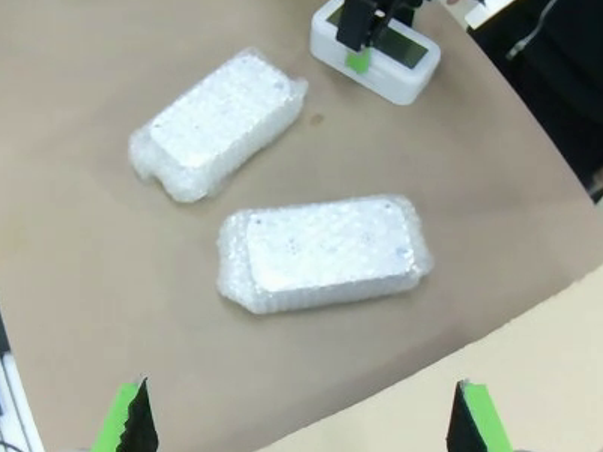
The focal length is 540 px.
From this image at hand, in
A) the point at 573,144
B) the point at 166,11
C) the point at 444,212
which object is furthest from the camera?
the point at 573,144

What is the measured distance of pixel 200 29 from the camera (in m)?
0.600

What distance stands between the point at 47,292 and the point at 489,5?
47.5cm

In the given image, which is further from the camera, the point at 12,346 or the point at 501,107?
the point at 501,107

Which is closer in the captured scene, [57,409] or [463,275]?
[57,409]

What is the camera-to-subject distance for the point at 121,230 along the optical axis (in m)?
0.486

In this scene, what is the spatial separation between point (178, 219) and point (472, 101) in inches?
13.74

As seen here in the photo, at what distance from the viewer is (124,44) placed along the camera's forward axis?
583mm

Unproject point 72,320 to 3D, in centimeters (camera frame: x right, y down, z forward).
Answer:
(-20.1, 8.3, 44.7)

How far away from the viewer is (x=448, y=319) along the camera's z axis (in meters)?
0.478

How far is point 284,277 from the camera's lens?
0.426 metres

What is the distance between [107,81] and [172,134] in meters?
0.150

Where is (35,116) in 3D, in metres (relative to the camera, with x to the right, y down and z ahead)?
(-0.285, -0.120, 0.533)

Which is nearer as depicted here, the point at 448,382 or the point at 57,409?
the point at 448,382

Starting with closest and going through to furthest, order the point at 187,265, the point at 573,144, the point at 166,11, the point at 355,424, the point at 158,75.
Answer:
the point at 355,424 < the point at 187,265 < the point at 158,75 < the point at 166,11 < the point at 573,144

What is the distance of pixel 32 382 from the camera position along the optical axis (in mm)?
420

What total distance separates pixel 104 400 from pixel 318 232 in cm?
22.8

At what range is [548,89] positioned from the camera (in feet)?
2.183

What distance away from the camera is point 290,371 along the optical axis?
0.446 m

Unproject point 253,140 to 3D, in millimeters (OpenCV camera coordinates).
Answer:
(-44, -79, 499)

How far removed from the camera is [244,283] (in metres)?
0.427

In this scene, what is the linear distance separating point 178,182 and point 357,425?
0.262m

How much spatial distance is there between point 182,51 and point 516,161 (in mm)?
387
